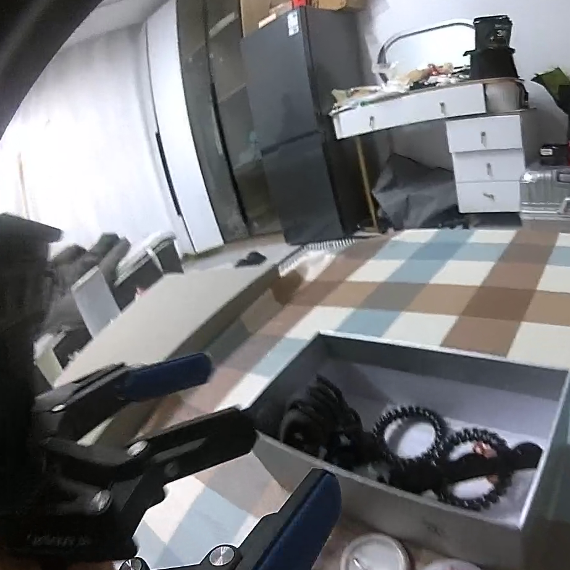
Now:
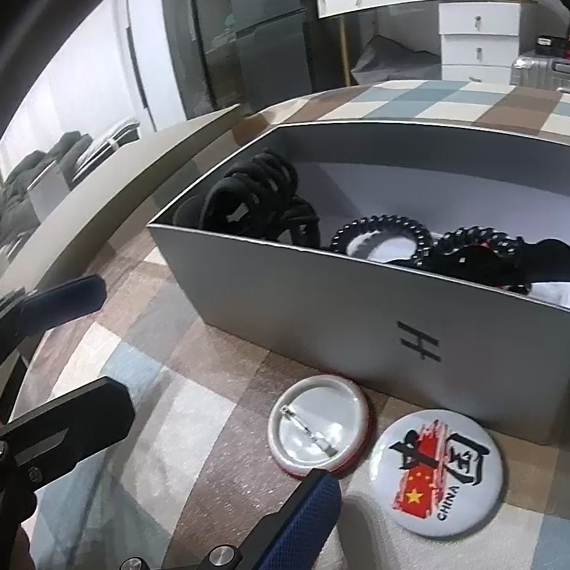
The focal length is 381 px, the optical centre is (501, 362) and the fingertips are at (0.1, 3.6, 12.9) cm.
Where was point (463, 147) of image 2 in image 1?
[459, 366]
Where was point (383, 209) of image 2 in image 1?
[408, 399]
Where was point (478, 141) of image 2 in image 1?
[469, 363]
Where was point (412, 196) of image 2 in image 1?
[427, 393]
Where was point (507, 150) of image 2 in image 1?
[491, 369]
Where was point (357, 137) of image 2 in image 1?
[381, 352]
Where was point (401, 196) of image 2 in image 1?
[419, 391]
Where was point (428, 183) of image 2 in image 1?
[438, 385]
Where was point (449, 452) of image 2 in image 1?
out of view
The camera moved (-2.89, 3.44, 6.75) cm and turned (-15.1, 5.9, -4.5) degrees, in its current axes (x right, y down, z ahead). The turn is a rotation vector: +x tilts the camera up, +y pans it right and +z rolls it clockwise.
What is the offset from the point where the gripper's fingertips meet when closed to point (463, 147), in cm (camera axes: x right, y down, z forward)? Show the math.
Same point in image 1: (459, 366)
Lens distortion: too large to triangulate
Depth by eye: about 14.6 cm
Right of the camera: about -1.7 cm
Down from the camera: about -9.3 cm
From the fingertips = (right, down, depth) - fingertips = (-1.7, -9.3, 14.6) - (0.1, 3.6, 12.9) = (-1.8, -12.9, 1.7) cm
Between the fingers? no
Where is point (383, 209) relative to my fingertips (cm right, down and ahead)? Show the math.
Same point in image 1: (408, 399)
Lens distortion: too large to triangulate
Depth by eye: about 18.4 cm
Right of the camera: about -6.3 cm
Down from the camera: about -8.2 cm
From the fingertips = (right, down, depth) - fingertips = (-6.3, -8.2, 18.4) - (0.1, 3.6, 12.9) = (-6.4, -11.8, 5.5) cm
Between the fingers? no
